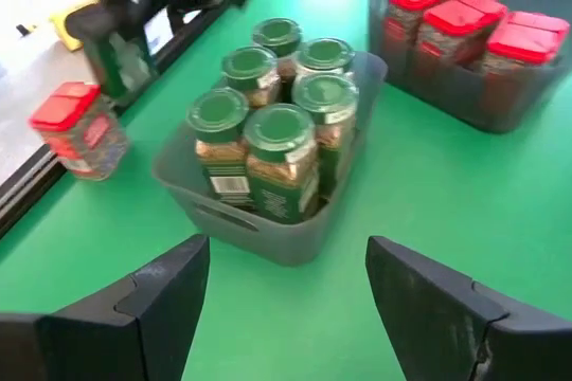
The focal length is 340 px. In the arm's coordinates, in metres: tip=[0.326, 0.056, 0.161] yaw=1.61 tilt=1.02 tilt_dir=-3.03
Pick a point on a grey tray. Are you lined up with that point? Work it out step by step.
Grey tray: at (287, 243)
Going straight down, the gripper lands at: (299, 367)
Error right in the image ≈ -0.002 m
Error up in the image ≈ 0.069 m
Image right, in the arm's axes = (cos(yaw), sin(yaw)) = (cos(1.61), sin(1.61)) = (-0.039, 0.999)
Image up, in the arm's axes = (-sin(yaw), cos(yaw)) = (-0.999, -0.039)
Move = error right × image right + error up × image up = -0.002 × (-0.039, 0.999) + 0.069 × (-0.999, -0.039) = (-0.069, -0.005) m
New position = tip + move = (0.326, 0.056) + (-0.069, -0.005) = (0.257, 0.051) m
Distance to move = √((-0.069)² + (-0.005)²) = 0.069 m
Lined up (within 0.02 m)? 0.069 ≥ 0.02, so no
